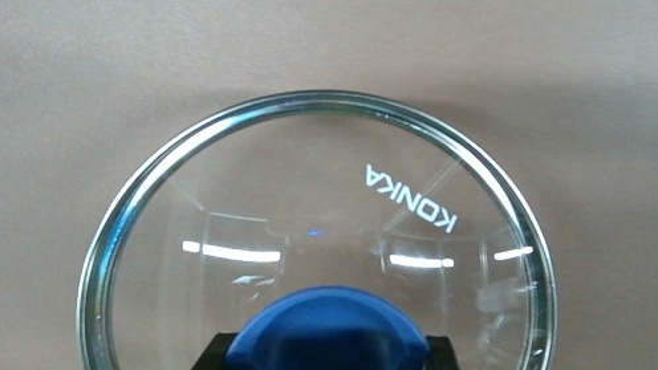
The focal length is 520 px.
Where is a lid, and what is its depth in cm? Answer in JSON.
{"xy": [293, 192], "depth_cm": 23.5}
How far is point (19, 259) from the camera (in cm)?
26.1
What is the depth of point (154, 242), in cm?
24.8
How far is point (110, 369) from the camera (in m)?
0.18
